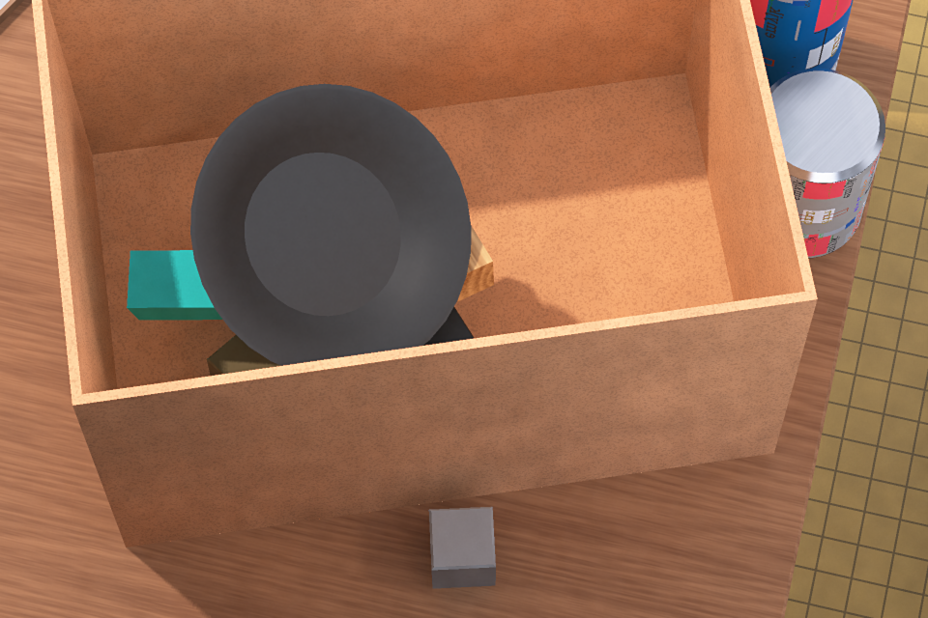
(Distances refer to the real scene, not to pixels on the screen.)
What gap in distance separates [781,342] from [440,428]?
0.622 ft

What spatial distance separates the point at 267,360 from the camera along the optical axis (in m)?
1.522

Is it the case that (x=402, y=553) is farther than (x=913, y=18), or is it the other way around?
(x=913, y=18)

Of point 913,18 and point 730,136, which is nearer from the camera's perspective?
point 730,136

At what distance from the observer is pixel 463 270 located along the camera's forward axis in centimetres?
147.3

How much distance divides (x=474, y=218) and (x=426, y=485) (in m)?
0.186

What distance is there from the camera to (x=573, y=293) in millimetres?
1600

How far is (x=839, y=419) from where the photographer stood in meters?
2.341

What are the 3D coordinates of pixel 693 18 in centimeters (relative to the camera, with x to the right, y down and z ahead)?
(13.7, -17.3, 159.8)

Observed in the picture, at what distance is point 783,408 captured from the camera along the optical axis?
149.7 centimetres

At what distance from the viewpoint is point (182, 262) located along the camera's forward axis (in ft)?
4.905

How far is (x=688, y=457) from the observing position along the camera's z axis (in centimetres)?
154.6

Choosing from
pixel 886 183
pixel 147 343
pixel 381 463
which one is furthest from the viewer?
pixel 886 183

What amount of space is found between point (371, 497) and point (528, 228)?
203 millimetres

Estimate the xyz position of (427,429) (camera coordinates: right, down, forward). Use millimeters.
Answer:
(-20, 65, 1443)

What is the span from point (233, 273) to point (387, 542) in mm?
202

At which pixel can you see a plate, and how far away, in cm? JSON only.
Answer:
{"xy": [330, 226], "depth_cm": 146.5}

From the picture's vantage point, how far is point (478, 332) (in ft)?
5.217
